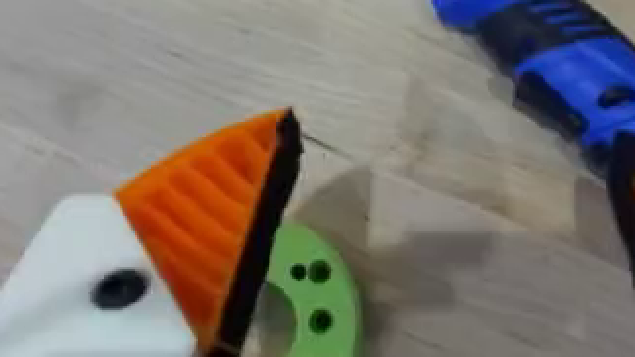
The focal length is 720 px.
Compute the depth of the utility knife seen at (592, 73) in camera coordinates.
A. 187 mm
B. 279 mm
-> B. 279 mm
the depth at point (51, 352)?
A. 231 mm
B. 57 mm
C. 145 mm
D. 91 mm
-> C. 145 mm
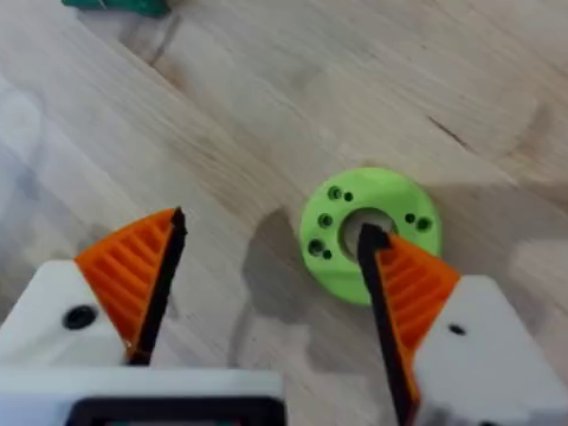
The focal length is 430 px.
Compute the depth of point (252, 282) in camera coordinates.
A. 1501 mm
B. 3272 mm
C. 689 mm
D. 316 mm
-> D. 316 mm
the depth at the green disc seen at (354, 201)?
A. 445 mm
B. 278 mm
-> B. 278 mm
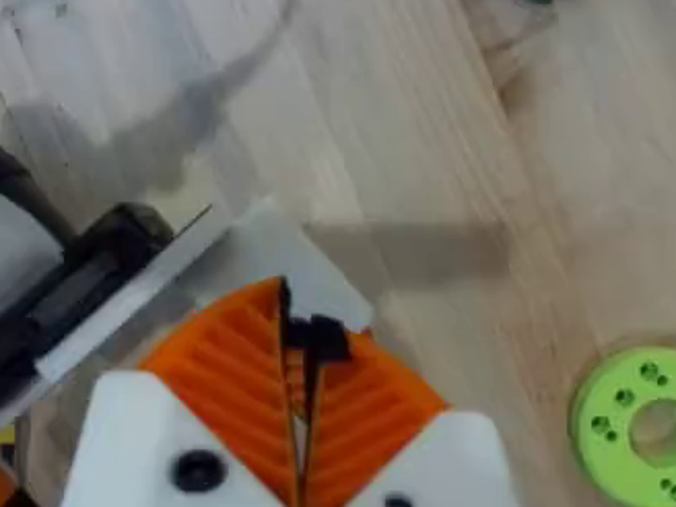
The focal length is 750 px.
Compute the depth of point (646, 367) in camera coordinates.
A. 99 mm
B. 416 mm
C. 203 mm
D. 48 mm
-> B. 416 mm
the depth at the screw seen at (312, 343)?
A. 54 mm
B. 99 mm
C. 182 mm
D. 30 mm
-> C. 182 mm
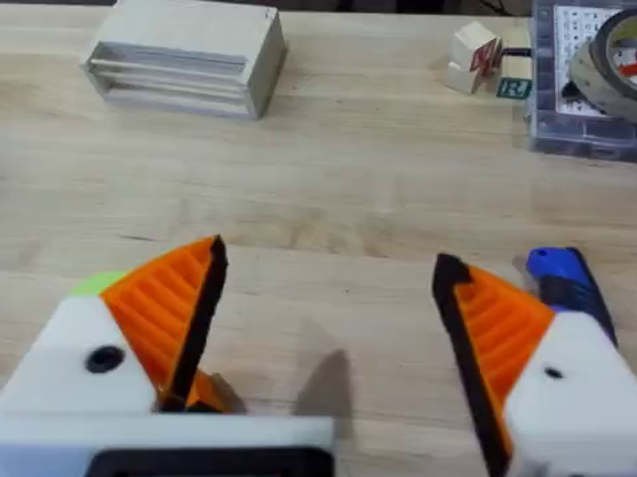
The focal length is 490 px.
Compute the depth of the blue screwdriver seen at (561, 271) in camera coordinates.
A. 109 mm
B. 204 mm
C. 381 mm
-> C. 381 mm
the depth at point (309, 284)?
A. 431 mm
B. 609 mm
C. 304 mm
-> A. 431 mm
